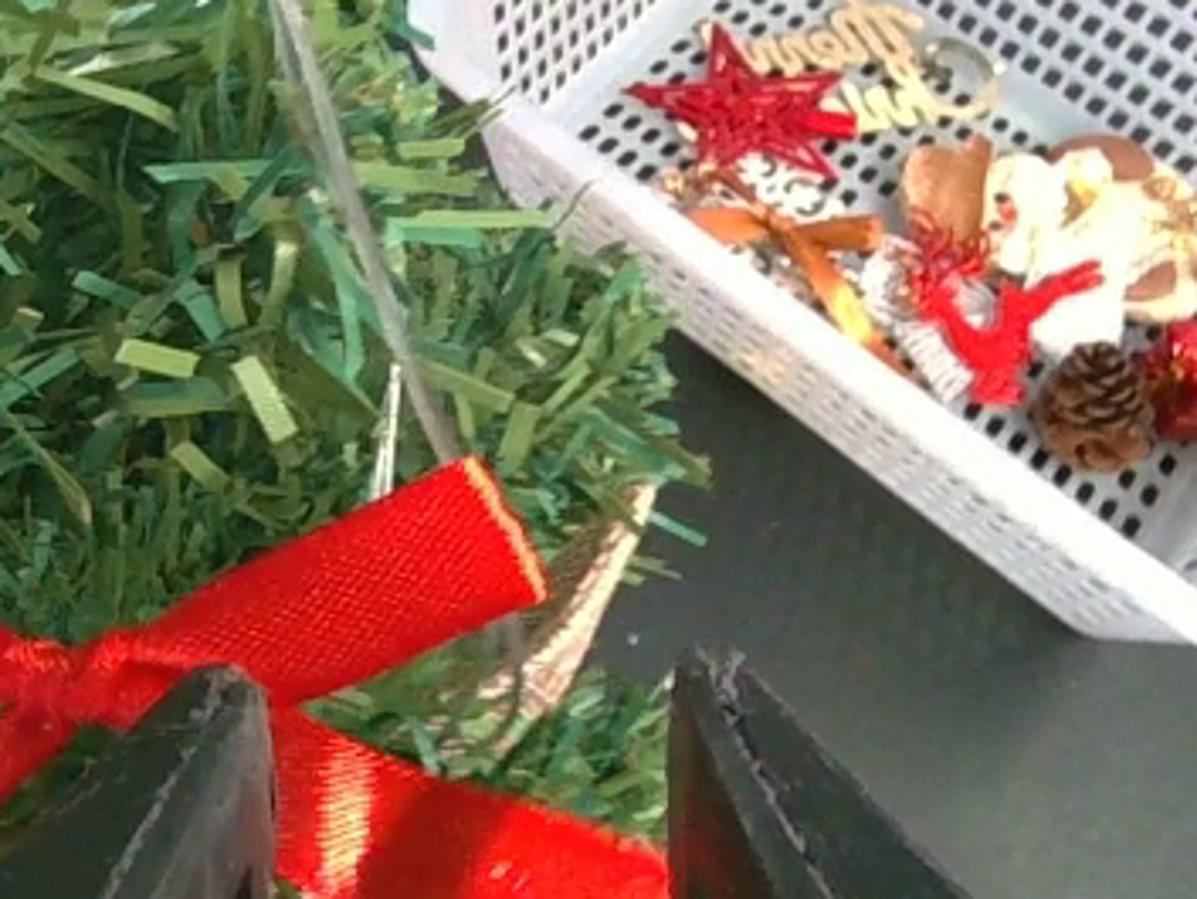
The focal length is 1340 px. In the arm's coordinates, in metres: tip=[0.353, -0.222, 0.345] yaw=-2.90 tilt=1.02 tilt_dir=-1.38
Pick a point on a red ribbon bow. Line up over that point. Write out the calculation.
Red ribbon bow: pixel (500, 876)
Where the gripper would land: (469, 780)
Error right in the picture ≈ 0.002 m
Error up in the picture ≈ -0.007 m
Picture right, in the arm's axes = (cos(yaw), sin(yaw)) = (cos(-2.90), sin(-2.90)) = (-0.971, -0.239)
Picture up, in the arm's axes = (-sin(yaw), cos(yaw)) = (0.239, -0.971)
Move = error right × picture right + error up × picture up = 0.002 × (-0.971, -0.239) + (-0.007) × (0.239, -0.971) = (-0.004, 0.006) m
Target = tip + move = (0.353, -0.222) + (-0.004, 0.006) = (0.349, -0.216) m
Length of the move = √((-0.004)² + 0.006²) = 0.007 m
Lined up already (within 0.02 m)? 0.007 < 0.02, so yes
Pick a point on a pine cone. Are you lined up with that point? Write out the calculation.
Pine cone: pixel (1093, 405)
Where the gripper would land: (469, 780)
Error right in the picture ≈ 0.230 m
Error up in the picture ≈ 0.189 m
Picture right, in the arm's axes = (cos(yaw), sin(yaw)) = (cos(-2.90), sin(-2.90)) = (-0.971, -0.239)
Picture up, in the arm's axes = (-sin(yaw), cos(yaw)) = (0.239, -0.971)
Move = error right × picture right + error up × picture up = 0.230 × (-0.971, -0.239) + 0.189 × (0.239, -0.971) = (-0.178, -0.238) m
Target = tip + move = (0.353, -0.222) + (-0.178, -0.238) = (0.175, -0.460) m
Length of the move = √((-0.178)² + (-0.238)²) = 0.297 m
Lined up (within 0.02 m)? 0.297 ≥ 0.02, so no
